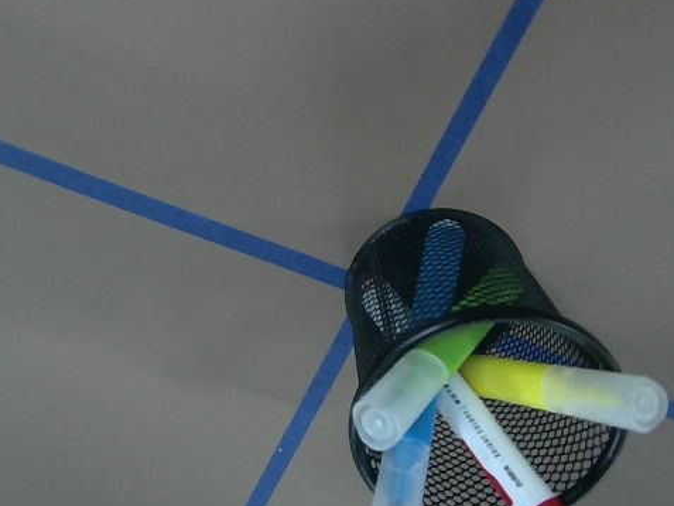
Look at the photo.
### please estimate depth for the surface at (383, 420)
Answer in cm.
18.6 cm

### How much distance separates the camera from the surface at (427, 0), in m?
0.250 m

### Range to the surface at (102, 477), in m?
0.342 m

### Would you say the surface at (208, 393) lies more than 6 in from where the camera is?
Yes

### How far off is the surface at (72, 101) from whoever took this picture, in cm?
26.0 cm

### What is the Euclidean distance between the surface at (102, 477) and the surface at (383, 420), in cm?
21.9 cm

